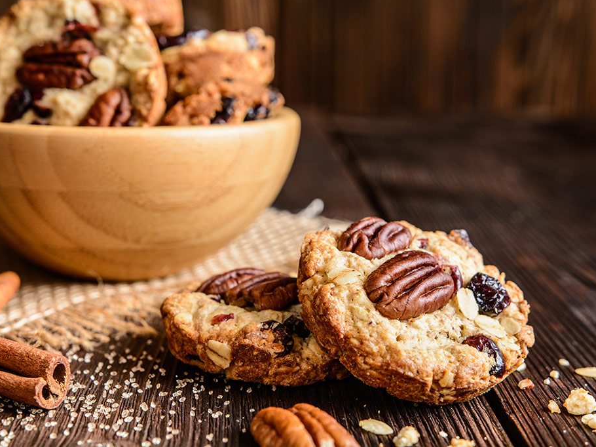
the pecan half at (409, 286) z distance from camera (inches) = 14
